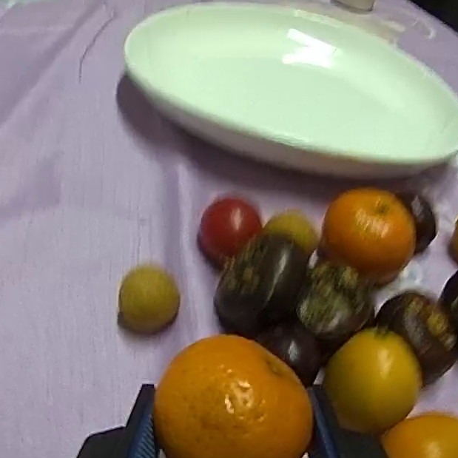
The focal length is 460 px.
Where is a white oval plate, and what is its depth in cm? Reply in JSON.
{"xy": [277, 85], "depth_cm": 32.4}
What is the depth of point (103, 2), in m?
0.437
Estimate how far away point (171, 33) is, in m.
0.328
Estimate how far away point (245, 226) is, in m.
0.195
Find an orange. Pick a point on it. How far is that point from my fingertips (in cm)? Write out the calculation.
Where the fingertips would meet: pixel (229, 397), depth ≈ 13.1 cm
Orange: pixel (232, 412), depth ≈ 9.9 cm
Forward = object depth − fingertip depth = 9.9 − 13.1 = -3.2 cm
Right of the fingertips ≈ 0.1 cm
Down from the fingertips ≈ -0.5 cm
Distance = √(forward² + right² + down²) = √((-3.2)² + 0.1² + (-0.5)²) = 3.2 cm
